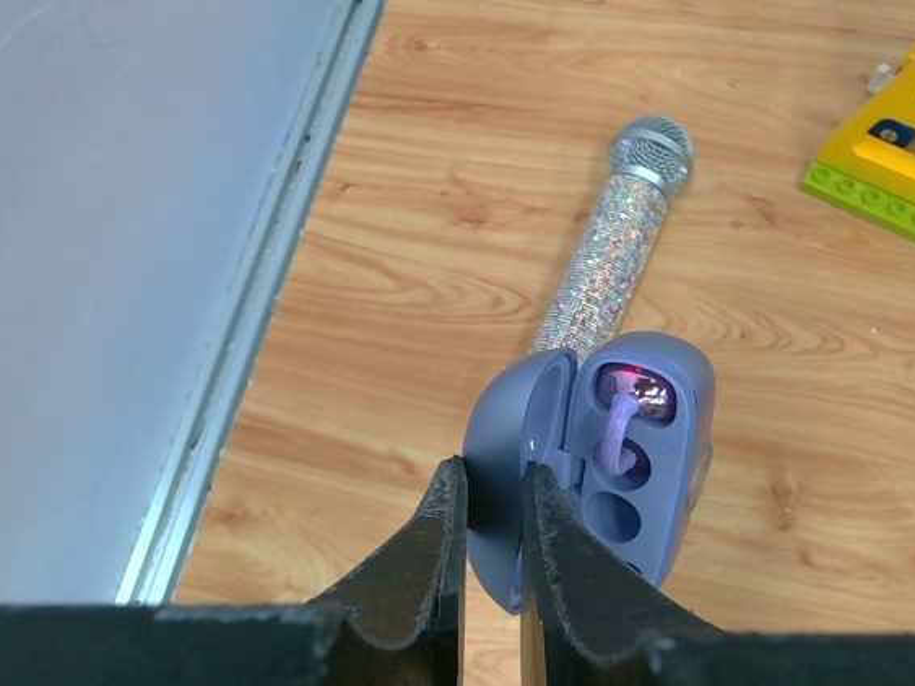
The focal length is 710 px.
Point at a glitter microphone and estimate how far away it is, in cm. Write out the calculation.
Location: (607, 262)
Edges: (585, 229), (649, 256)
Apparent size = √((649 − 585)² + (256 − 229)²) = 69 px
Physical size ≈ 4.1 cm
Depth = focal length × physical size ÷ apparent size = 710 × 4.1 ÷ 69 = 42.2 cm
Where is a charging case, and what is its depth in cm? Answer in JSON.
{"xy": [639, 472], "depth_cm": 14.8}
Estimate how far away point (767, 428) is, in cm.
39.7
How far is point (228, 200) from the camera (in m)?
0.475
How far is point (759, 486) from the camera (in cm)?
38.8
